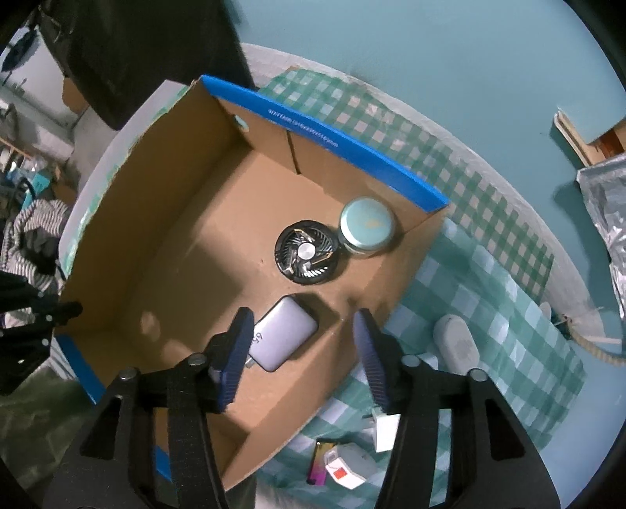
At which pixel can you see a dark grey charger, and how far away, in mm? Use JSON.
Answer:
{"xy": [284, 339], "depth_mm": 195}

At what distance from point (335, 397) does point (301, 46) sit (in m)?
0.90

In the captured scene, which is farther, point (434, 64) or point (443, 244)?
point (434, 64)

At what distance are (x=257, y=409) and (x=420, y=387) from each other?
0.737ft

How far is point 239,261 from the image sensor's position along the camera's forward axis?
24.6 centimetres

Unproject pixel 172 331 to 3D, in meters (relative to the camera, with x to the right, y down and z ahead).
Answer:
(-0.152, 0.090, 0.241)

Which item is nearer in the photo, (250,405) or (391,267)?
(391,267)

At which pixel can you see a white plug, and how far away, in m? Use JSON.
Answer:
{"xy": [385, 429], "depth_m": 0.183}

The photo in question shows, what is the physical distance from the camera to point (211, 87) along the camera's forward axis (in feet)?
0.55

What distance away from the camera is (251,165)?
26.0 cm

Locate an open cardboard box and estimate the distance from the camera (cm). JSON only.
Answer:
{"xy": [129, 219], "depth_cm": 19.1}

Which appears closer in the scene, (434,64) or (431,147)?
(434,64)

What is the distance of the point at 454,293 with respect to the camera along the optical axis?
0.22m

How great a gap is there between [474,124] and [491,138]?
5.9cm

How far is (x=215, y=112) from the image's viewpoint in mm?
204

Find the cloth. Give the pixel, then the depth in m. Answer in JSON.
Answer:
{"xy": [489, 298], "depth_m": 0.218}

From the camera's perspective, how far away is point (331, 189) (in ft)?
0.76

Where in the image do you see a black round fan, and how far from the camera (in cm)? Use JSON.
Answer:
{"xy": [307, 251], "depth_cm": 21.3}

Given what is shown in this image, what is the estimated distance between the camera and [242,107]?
174 mm

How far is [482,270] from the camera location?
0.731 feet

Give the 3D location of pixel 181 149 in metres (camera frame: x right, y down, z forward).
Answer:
(-0.120, -0.102, 0.202)

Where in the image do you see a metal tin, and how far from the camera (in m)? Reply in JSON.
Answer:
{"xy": [366, 227], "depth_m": 0.177}

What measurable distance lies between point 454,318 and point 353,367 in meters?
0.14
